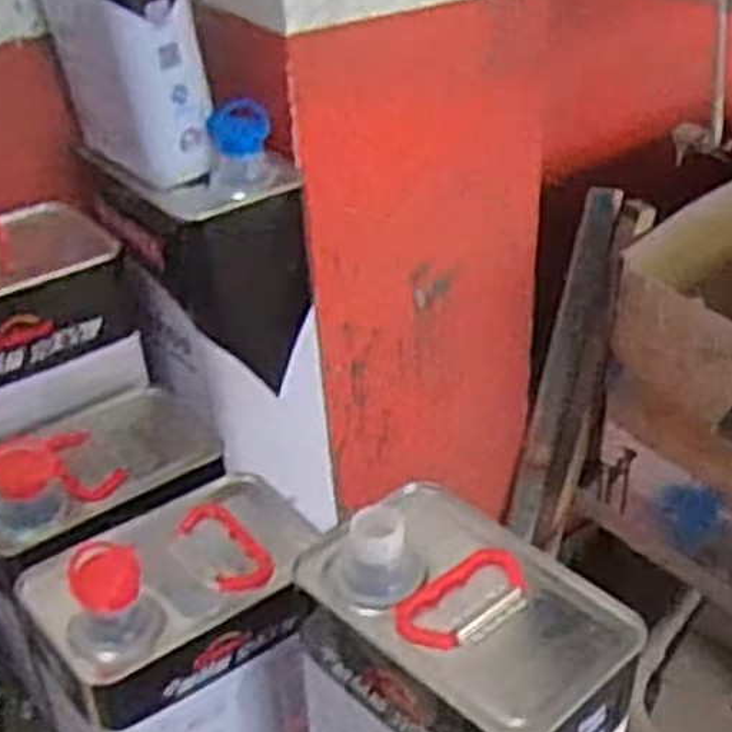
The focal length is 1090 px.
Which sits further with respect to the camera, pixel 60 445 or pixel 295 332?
pixel 295 332

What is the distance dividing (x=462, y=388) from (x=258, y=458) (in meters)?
0.283

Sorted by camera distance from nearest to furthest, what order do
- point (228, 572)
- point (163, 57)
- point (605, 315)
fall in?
point (228, 572), point (163, 57), point (605, 315)

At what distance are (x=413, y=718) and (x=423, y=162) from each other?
0.528 meters

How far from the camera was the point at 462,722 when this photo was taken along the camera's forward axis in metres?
0.502

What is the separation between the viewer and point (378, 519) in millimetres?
547

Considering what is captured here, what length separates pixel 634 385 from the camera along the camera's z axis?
1.045m

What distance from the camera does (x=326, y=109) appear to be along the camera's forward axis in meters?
0.835

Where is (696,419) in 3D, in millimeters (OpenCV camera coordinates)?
(303, 49, 971)

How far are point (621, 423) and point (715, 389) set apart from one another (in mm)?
161

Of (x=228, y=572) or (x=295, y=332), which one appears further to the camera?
(x=295, y=332)

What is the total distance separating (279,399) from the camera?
83.6 cm

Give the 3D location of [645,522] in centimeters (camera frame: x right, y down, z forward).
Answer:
(29.6, 16.6, 112.2)

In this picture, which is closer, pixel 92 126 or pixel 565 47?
pixel 92 126

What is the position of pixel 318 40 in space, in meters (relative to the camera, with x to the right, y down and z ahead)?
(-0.032, -0.228, 0.797)

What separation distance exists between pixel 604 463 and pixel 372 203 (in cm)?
39.9

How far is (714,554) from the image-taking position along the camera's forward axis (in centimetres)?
106.1

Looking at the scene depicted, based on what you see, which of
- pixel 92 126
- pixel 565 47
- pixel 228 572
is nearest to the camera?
pixel 228 572

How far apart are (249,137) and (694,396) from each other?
46.2cm

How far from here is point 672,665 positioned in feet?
4.347

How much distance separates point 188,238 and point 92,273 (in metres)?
0.077

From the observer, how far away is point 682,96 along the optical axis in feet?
3.435

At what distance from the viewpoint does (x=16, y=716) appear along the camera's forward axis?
2.567 feet
